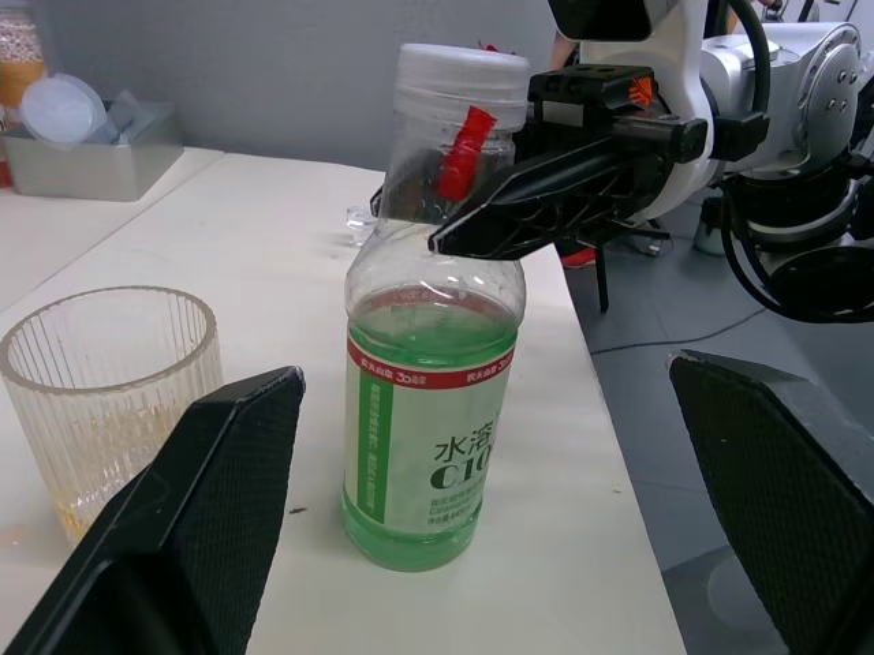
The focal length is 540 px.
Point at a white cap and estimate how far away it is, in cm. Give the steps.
Location: (441, 81)
Endpoints: (396, 78), (526, 93)
Apparent size = sqrt((526 - 396)^2 + (93 - 78)^2) = 131 px
Physical size: about 3.7 cm
Distance = focal length * physical size / apparent size = 540 * 3.7 / 131 = 15.3 cm
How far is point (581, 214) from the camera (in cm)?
17.5
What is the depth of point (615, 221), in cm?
18.8
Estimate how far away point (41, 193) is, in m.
0.496
